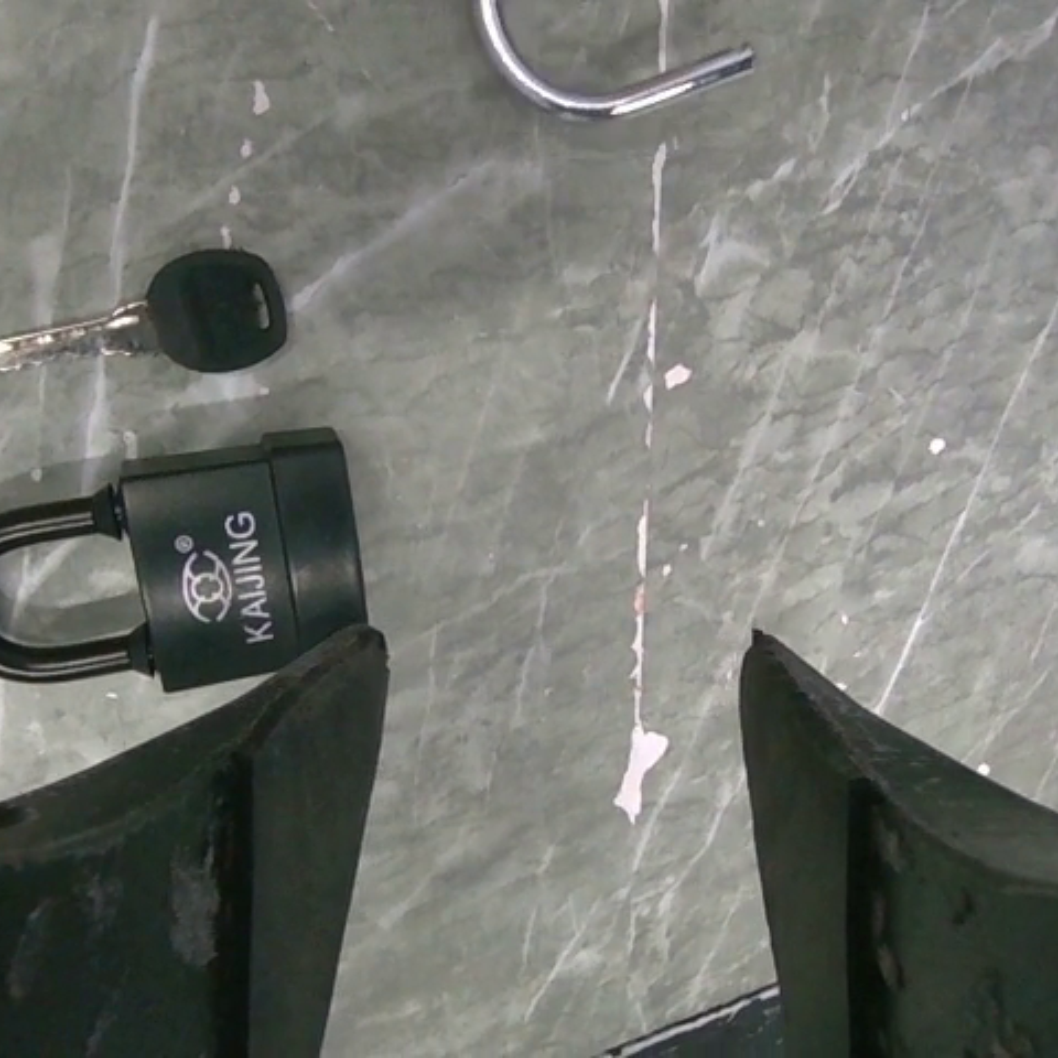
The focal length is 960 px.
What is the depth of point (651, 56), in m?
0.243
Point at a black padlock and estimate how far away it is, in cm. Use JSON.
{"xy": [236, 519], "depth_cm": 20.8}
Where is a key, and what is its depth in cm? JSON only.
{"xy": [203, 318], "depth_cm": 21.0}
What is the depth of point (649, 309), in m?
0.266
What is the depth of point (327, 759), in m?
0.116
